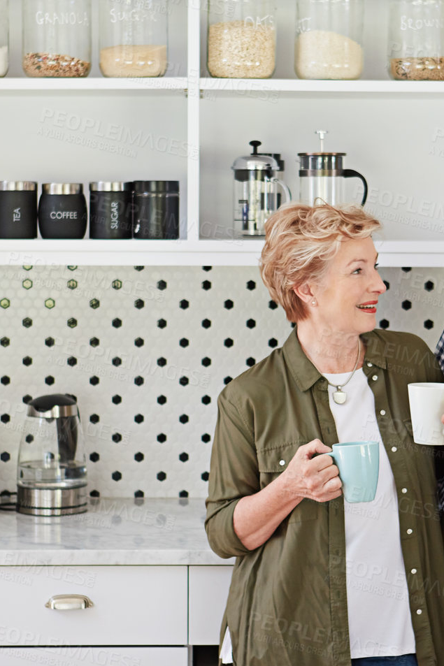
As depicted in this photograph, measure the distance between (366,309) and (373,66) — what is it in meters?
0.91

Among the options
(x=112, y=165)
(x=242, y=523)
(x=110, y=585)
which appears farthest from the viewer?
(x=112, y=165)

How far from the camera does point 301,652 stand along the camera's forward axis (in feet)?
5.85

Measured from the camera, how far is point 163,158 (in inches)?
100

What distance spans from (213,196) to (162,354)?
1.33ft

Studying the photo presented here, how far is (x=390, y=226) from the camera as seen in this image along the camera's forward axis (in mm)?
2544

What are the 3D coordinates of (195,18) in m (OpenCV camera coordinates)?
(-0.06, -0.67, 2.23)

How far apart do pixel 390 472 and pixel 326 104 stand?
1047 mm

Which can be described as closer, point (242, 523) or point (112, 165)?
point (242, 523)

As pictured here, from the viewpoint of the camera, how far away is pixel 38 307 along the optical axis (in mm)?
2605

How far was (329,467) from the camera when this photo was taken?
1.66 m

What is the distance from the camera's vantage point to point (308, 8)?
231 centimetres

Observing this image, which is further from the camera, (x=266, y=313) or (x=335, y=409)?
(x=266, y=313)

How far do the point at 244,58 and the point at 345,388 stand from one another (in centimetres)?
81

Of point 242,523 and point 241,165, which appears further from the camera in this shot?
point 241,165

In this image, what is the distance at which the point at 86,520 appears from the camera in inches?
94.7

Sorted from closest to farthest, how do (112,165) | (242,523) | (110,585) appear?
1. (242,523)
2. (110,585)
3. (112,165)

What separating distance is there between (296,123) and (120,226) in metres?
0.52

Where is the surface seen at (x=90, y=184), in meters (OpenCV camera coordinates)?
(-0.29, -0.33, 2.34)

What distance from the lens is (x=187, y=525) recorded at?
235cm

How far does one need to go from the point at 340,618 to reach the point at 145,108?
1.31 m

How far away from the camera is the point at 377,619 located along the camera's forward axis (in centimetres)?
181

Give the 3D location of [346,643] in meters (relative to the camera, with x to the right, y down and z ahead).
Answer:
(0.21, 0.51, 1.79)
